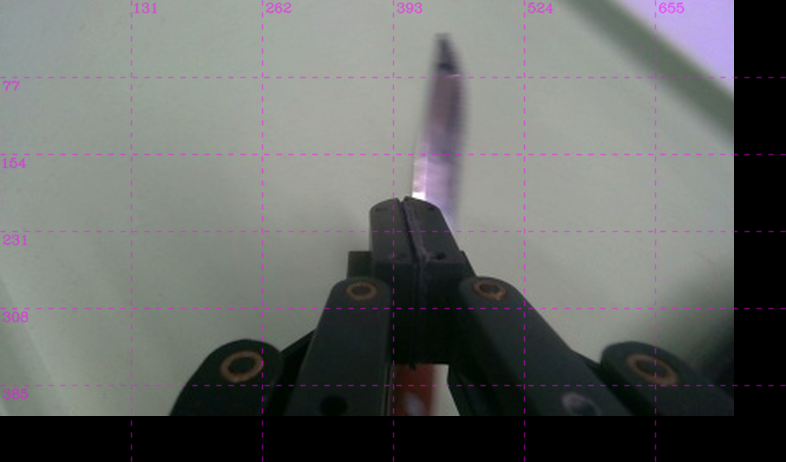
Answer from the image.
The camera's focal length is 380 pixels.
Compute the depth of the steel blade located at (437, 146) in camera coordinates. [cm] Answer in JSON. {"result_cm": 15.0}
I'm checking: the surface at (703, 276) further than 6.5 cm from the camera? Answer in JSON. {"result": true}
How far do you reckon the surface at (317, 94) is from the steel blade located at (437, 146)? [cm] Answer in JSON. {"result_cm": 5.5}
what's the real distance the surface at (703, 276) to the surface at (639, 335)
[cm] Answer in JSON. {"result_cm": 3.2}
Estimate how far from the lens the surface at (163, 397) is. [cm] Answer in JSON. {"result_cm": 13.1}
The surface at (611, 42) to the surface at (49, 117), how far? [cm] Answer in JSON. {"result_cm": 24.2}
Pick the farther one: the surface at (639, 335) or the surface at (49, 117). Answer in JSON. {"result": "surface at (49, 117)"}
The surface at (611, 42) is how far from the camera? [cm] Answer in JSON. {"result_cm": 15.5}
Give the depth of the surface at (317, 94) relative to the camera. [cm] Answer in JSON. {"result_cm": 15.9}
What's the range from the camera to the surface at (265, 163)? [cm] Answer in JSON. {"result_cm": 15.3}
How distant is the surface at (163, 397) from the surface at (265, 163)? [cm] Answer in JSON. {"result_cm": 9.2}
